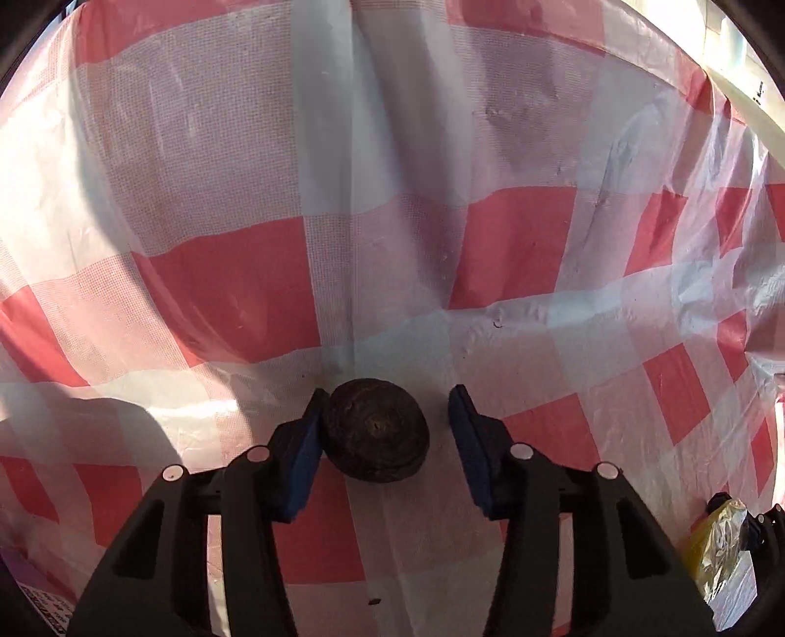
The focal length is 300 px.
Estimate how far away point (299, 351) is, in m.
0.107
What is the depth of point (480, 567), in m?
0.086
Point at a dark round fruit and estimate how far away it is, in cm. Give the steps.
Position in the image: (374, 428)
Edges: (324, 418), (429, 444)
Apparent span = √((429 - 324)² + (444 - 418)²) = 108 px
True span ≈ 3.7 cm
Distance from the camera = focal length × true span / apparent span = 300 × 3.7 / 108 = 10.3 cm
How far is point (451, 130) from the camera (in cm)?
6.5
